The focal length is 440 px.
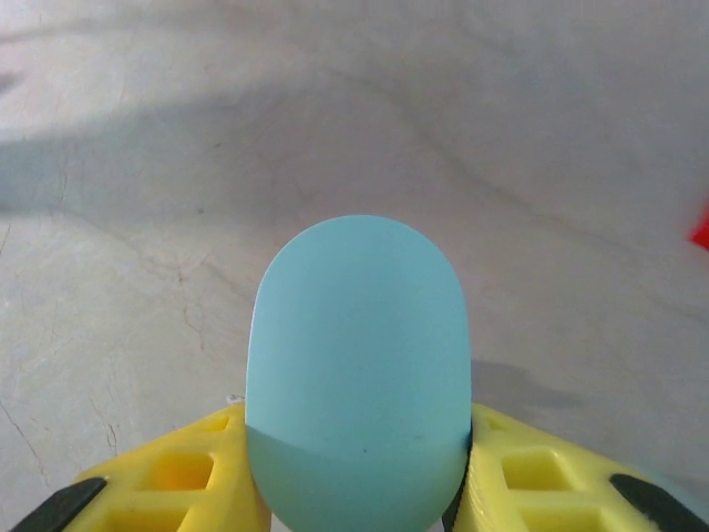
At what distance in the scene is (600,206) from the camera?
0.305 metres

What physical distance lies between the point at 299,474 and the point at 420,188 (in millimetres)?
266

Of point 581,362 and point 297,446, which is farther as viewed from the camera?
point 581,362

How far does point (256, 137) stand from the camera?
1.124 feet

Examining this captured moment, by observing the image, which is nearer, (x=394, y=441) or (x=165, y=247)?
(x=394, y=441)

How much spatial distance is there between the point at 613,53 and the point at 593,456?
417 mm

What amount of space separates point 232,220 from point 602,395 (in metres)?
0.260

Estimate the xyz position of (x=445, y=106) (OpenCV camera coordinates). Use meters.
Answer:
(0.078, -0.130, 0.350)

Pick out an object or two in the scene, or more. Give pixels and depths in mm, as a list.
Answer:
- teal charging case [355, 366]: 75 mm

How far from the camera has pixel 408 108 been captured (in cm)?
35.1

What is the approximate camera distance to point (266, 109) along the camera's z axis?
0.355m

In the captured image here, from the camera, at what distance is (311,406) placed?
0.074 meters

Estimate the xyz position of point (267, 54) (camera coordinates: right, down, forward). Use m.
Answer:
(-0.073, -0.189, 0.384)

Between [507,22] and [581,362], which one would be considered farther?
[507,22]

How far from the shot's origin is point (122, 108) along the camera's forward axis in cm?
36.2

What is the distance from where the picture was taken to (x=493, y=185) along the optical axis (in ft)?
1.035

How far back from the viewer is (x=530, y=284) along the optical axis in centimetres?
28.1

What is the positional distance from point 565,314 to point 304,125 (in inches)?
9.25
